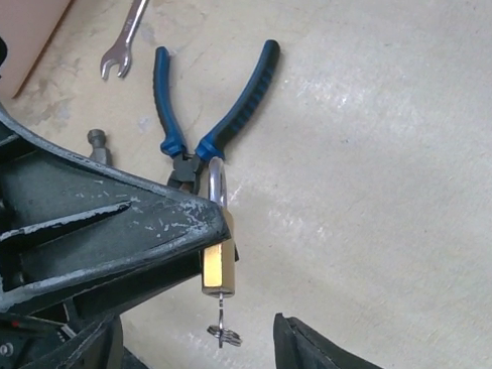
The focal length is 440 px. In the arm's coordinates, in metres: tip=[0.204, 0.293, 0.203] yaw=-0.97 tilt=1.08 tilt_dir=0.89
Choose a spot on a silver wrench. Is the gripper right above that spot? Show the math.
Silver wrench: at (117, 55)
Spot straight below the gripper: (324, 317)
Error right in the picture ~ -0.188 m
Error up in the picture ~ 0.257 m
Picture right, in the arm's axes = (cos(yaw), sin(yaw)) = (cos(-0.97), sin(-0.97)) = (0.565, -0.825)
Picture up, in the arm's axes = (-sin(yaw), cos(yaw)) = (0.825, 0.565)
Move = error right * picture right + error up * picture up = -0.188 * (0.565, -0.825) + 0.257 * (0.825, 0.565) = (0.106, 0.300) m
Goal = tip + move = (0.204, 0.293) + (0.106, 0.300) = (0.310, 0.593) m
Distance to move = sqrt(0.106**2 + 0.300**2) = 0.318 m
Lined up (within 0.02 m)? 0.318 >= 0.02, so no
